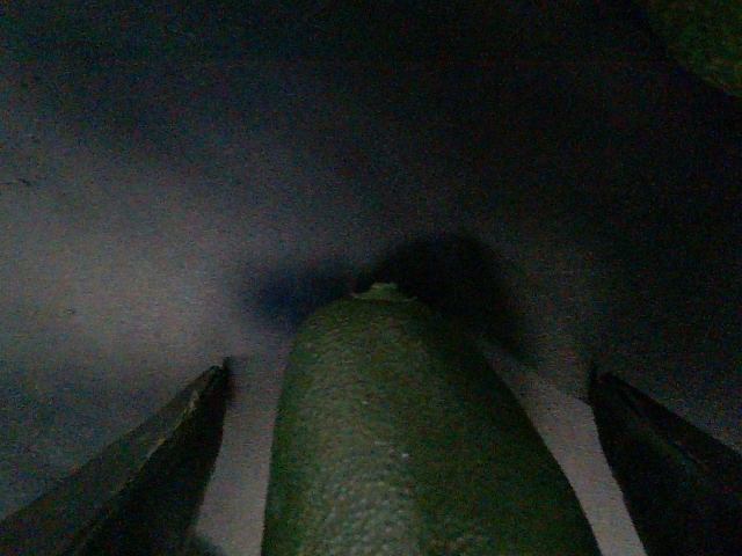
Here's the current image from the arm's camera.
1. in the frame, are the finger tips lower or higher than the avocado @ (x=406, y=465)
Higher.
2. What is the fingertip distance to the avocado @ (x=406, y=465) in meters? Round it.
0.04 metres.
